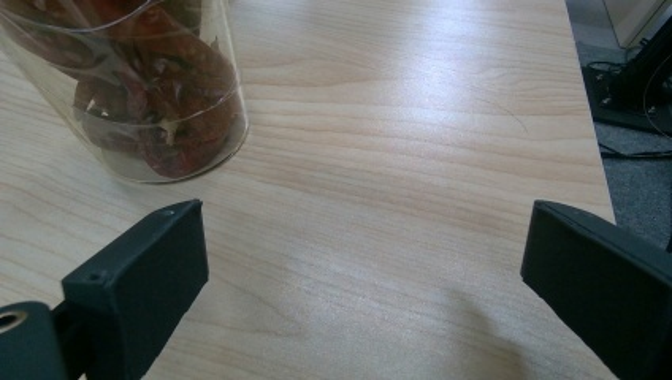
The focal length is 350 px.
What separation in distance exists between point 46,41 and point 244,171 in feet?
0.23

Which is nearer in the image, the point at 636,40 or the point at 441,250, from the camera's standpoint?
the point at 441,250

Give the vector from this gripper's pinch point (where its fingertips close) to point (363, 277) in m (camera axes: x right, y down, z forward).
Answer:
(0.001, 0.023, 0.001)

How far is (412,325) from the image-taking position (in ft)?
0.34

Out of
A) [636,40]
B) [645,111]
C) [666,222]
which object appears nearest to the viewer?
[666,222]

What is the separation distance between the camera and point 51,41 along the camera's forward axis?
84mm

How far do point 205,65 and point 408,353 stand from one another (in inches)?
4.31

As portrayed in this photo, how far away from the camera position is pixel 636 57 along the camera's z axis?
1096mm

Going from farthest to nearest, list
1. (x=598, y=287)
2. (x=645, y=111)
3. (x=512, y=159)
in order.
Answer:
(x=645, y=111), (x=512, y=159), (x=598, y=287)

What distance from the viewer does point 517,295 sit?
0.367 feet

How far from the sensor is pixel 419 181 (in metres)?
0.14

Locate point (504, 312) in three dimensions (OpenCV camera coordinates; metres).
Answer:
(0.054, 0.039, 0.108)

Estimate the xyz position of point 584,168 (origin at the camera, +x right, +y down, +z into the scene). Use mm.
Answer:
(106, -9, 145)

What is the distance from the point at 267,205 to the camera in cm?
12.9

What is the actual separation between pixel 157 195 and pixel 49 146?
0.06 m

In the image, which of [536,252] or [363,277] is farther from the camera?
[363,277]

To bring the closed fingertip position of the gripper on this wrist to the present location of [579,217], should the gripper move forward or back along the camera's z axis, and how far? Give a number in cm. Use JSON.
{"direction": "back", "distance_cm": 3.7}

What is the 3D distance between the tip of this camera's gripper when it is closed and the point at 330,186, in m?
0.03

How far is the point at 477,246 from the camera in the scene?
122 millimetres

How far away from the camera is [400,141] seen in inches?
5.93

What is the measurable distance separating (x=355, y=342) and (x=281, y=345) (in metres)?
0.02

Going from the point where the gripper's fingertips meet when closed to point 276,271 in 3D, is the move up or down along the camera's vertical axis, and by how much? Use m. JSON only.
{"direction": "down", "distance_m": 0.021}

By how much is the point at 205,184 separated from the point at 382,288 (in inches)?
3.06

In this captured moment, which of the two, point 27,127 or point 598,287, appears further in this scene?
point 27,127

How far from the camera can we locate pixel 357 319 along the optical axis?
106 millimetres

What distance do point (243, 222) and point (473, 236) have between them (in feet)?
0.27

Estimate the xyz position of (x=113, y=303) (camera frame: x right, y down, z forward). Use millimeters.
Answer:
(-36, 19, 56)
